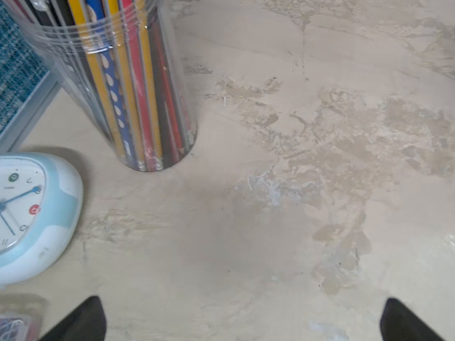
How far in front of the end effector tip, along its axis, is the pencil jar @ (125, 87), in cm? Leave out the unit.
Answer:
9.9
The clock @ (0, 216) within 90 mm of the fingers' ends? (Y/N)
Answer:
N
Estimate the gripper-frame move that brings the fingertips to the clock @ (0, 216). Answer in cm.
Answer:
left by 18.0, then down by 3.7, then forward by 9.6
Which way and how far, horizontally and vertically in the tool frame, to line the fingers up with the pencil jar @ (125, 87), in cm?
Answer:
left by 7.4, then up by 4.9
